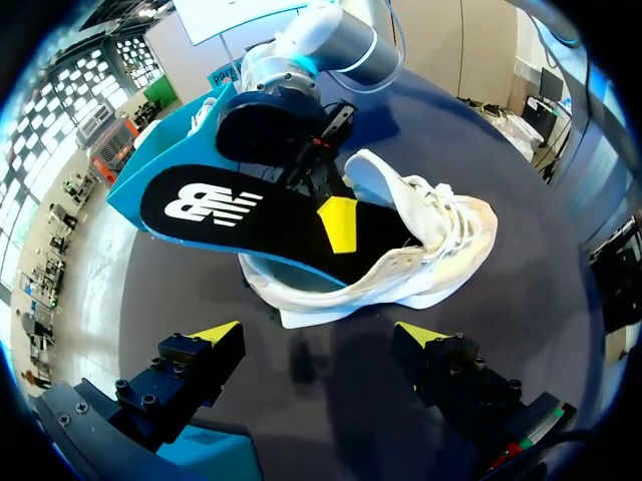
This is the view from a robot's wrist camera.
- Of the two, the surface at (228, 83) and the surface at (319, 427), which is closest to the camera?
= surface at (319, 427)
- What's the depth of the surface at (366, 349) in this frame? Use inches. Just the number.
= 8.0
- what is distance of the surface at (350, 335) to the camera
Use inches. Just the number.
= 8.5
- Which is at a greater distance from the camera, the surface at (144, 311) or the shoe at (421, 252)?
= surface at (144, 311)
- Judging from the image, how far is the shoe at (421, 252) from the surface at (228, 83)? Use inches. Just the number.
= 25.8
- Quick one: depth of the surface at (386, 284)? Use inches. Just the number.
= 6.0
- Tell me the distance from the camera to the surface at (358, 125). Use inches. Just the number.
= 15.8
